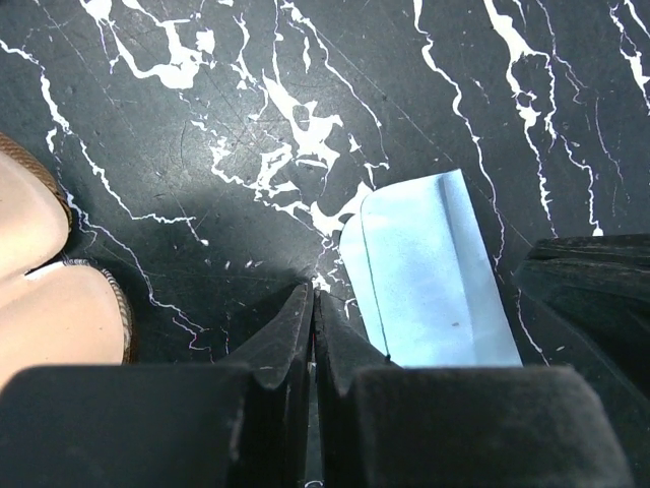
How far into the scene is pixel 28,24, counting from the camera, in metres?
0.124 m
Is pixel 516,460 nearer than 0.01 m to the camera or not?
no
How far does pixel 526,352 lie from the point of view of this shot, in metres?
0.187 m
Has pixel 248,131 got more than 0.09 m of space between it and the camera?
yes
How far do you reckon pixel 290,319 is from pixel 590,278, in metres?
0.085 m
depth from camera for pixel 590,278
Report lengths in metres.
0.111 m
